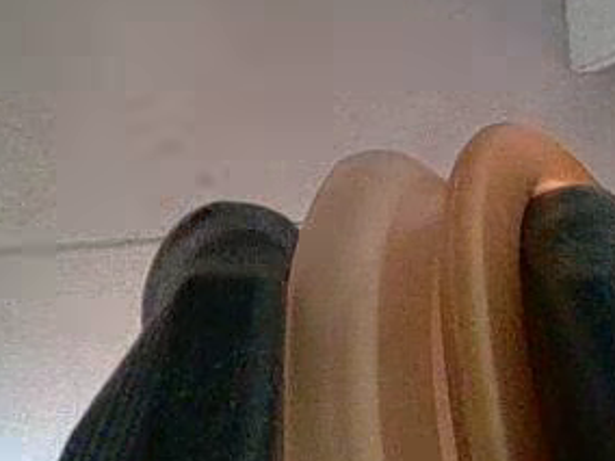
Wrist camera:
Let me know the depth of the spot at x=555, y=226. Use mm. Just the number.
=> 83
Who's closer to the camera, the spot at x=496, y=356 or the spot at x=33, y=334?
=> spot at x=496, y=356
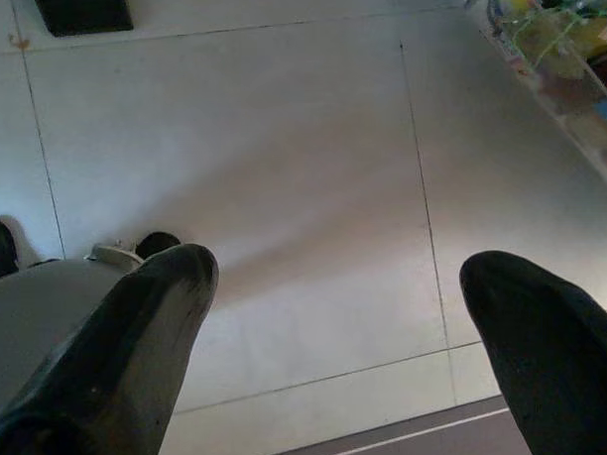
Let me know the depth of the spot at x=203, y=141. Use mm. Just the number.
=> 599
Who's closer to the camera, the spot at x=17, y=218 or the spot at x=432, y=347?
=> spot at x=17, y=218
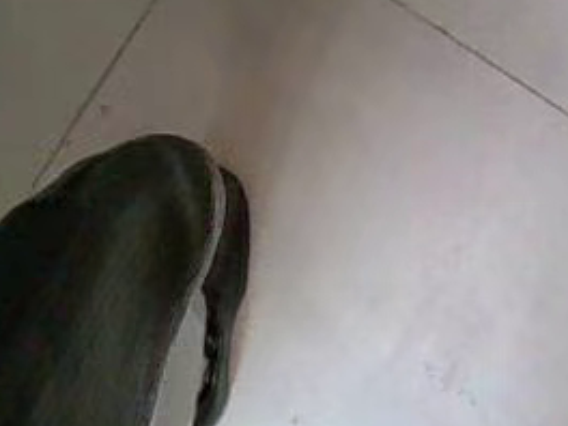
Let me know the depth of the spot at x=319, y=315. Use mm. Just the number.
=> 669
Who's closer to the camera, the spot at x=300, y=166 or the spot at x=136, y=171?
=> spot at x=136, y=171
